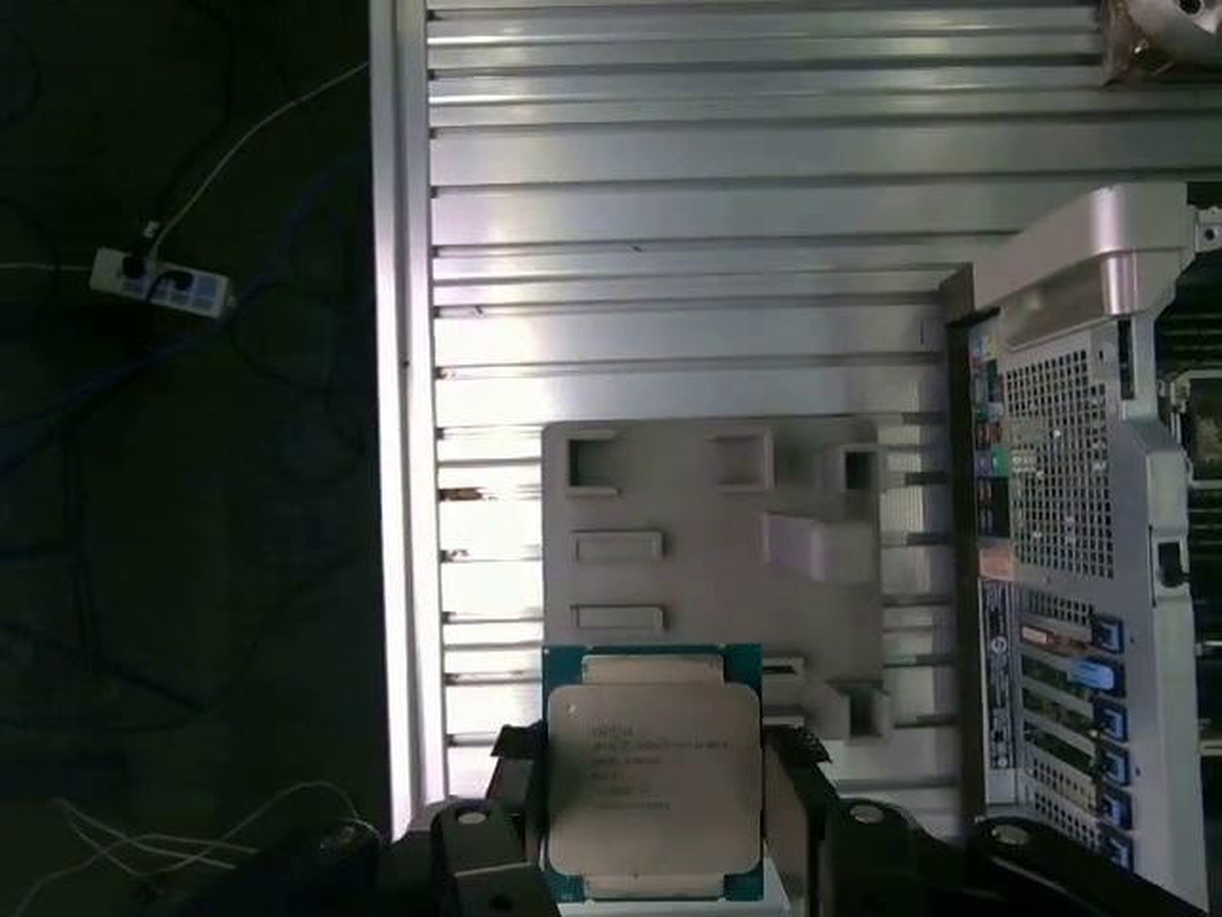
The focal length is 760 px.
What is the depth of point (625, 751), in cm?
14.4
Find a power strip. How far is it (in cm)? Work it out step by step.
Position in the image: (201, 297)
Endpoints: (94, 267), (228, 299)
Size in pixels = √((228 - 94)² + (299 - 267)²) = 138 px
Physical size ≈ 24.0 cm
Distance from the camera = focal length × physical size / size in pixels = 760 × 24.0 / 138 = 132.2 cm
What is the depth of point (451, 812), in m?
0.107
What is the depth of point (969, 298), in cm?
44.9
